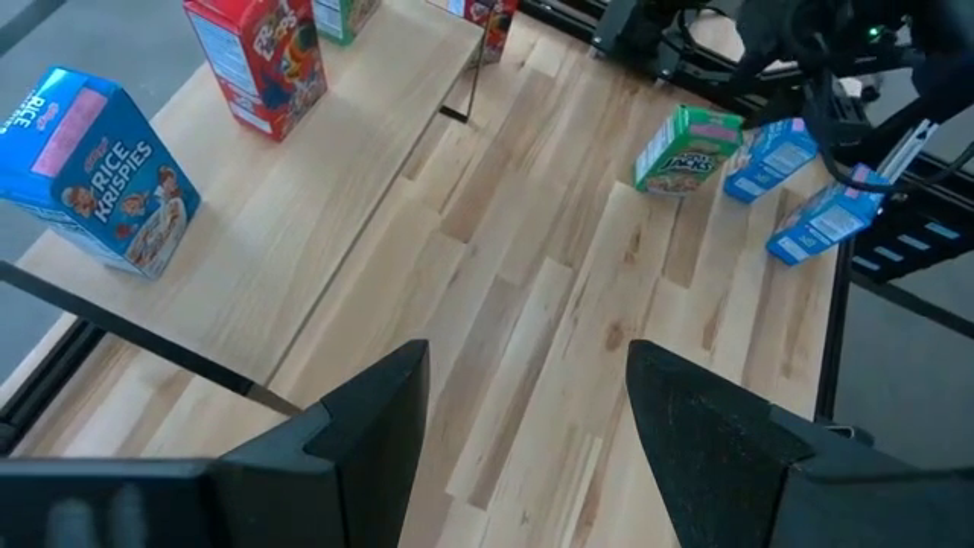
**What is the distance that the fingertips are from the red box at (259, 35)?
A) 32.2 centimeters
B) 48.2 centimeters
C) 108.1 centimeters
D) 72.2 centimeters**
A)

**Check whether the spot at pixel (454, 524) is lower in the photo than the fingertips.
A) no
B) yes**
B)

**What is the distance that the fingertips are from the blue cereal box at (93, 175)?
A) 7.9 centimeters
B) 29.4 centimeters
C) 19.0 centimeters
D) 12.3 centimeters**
B)

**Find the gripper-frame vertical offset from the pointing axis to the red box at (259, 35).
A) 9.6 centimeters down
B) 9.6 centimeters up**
B)

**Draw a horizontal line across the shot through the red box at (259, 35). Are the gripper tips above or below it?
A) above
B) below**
B)

